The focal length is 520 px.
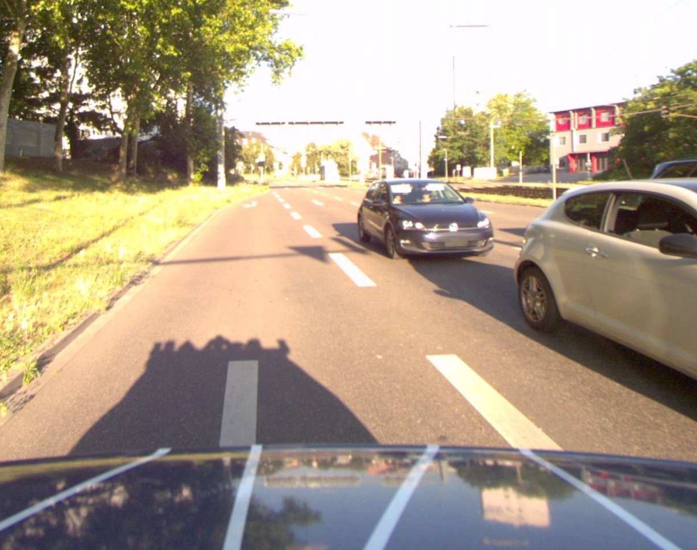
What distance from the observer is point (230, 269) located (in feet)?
30.9

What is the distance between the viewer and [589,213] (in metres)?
4.94

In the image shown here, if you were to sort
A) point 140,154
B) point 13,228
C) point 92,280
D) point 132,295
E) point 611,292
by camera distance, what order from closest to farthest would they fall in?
point 611,292 < point 92,280 < point 132,295 < point 13,228 < point 140,154

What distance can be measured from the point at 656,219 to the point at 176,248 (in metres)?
9.90

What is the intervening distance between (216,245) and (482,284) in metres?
6.85

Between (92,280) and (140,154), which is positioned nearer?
(92,280)

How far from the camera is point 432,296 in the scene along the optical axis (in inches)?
296

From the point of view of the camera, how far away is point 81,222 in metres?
13.9

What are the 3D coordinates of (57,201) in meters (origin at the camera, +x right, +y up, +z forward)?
(-10.40, 2.47, 16.91)

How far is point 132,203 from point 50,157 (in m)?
19.8

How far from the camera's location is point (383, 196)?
35.0 ft

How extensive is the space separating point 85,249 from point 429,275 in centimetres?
727

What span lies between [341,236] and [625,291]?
10453 millimetres

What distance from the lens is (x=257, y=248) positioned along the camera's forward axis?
12253 millimetres

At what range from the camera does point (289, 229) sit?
1637 cm

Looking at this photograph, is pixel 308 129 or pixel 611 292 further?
pixel 308 129

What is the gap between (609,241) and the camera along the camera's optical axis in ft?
17.1

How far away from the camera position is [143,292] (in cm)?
763

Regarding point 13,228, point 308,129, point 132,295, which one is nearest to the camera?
point 132,295

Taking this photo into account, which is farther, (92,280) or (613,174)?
(613,174)

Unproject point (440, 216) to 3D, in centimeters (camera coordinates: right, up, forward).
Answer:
(153, 107, 958)

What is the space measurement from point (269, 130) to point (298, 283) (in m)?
34.5

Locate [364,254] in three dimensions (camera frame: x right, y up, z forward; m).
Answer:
(0.22, 0.45, 11.09)
